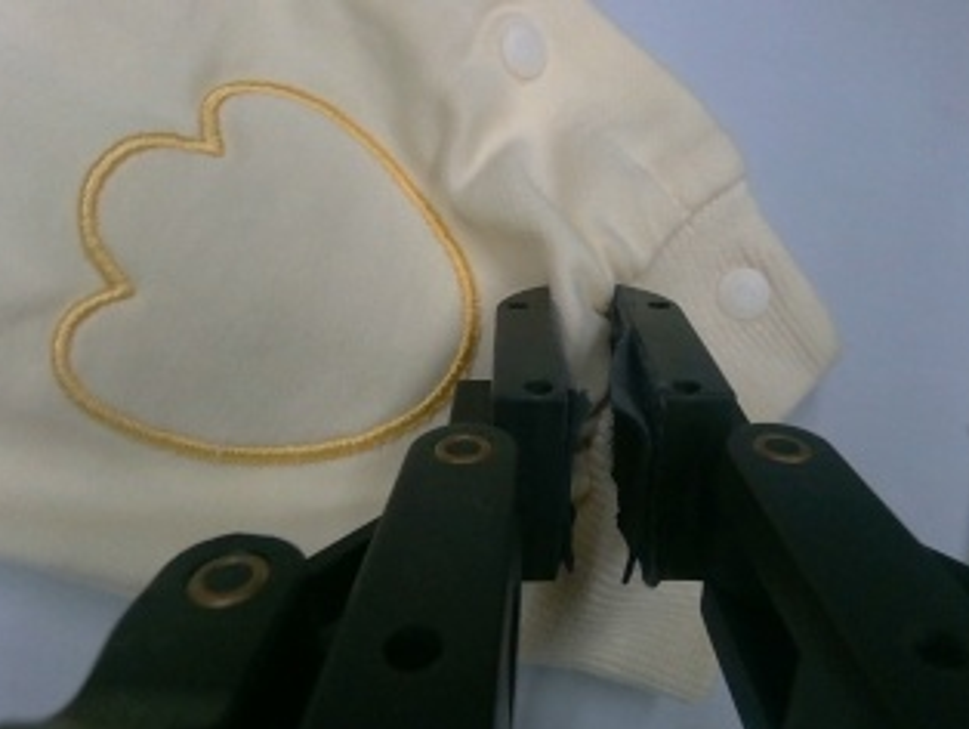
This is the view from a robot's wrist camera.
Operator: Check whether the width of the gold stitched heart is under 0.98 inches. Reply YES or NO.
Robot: NO
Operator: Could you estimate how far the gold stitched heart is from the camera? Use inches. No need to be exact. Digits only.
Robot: 4
